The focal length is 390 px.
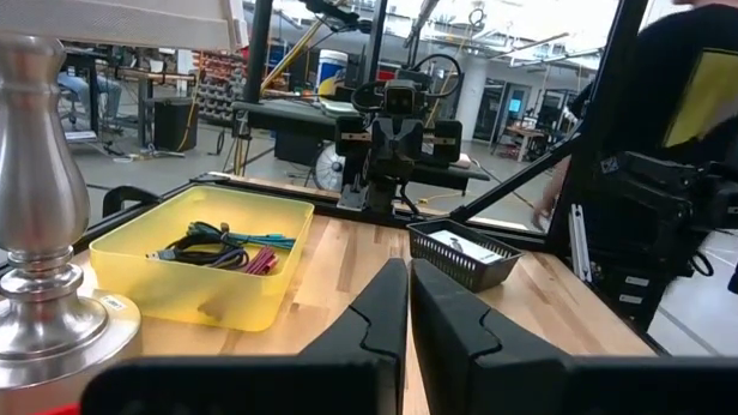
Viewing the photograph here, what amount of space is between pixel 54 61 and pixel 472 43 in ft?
13.890

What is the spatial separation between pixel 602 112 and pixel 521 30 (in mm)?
3738

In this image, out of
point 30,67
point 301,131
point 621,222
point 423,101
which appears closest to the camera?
point 30,67

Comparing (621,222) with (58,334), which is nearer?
(58,334)

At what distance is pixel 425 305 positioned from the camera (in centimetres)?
8.3

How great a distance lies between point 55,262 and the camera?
276 mm

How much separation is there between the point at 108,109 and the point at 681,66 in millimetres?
4387

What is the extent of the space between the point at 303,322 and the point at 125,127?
173.26 inches

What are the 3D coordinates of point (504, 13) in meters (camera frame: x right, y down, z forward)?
(1.352, -1.925, 3.815)

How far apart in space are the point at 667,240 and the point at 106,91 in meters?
4.432

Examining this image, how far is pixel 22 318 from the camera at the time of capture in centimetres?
26.4

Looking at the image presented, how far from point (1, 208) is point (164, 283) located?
13.2cm

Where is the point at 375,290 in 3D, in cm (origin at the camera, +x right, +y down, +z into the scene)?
(0.1, 1.8, 8.2)

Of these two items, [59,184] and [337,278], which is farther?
[337,278]

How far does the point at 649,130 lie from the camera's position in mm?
748

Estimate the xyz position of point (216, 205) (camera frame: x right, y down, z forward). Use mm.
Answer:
(-217, -3, 553)

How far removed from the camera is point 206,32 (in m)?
0.212

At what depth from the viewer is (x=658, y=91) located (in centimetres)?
73.7

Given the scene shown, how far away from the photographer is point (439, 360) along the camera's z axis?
0.075 m

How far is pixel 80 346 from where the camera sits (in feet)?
0.887

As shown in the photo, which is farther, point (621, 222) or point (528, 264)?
point (621, 222)

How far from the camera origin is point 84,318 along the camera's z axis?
28.2cm

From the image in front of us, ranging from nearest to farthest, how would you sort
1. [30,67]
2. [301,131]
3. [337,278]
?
1. [30,67]
2. [337,278]
3. [301,131]
